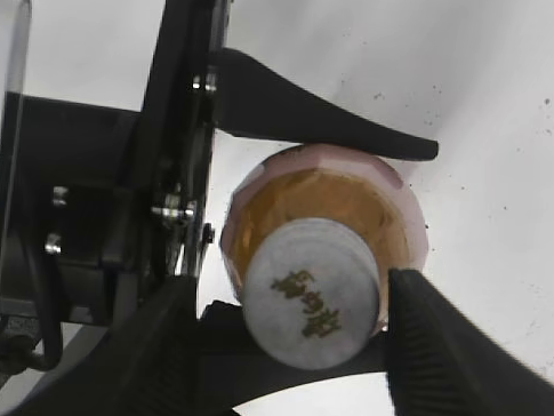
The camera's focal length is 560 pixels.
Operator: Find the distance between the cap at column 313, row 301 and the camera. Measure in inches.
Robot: approximately 4.3 inches
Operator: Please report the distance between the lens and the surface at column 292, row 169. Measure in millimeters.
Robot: approximately 155 millimeters
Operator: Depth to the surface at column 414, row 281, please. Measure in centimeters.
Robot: approximately 10.9 centimeters
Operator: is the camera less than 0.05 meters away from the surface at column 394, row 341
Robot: no
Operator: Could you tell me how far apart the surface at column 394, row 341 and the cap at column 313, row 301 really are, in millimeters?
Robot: approximately 18 millimeters
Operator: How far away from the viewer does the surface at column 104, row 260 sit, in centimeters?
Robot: approximately 14.1 centimeters
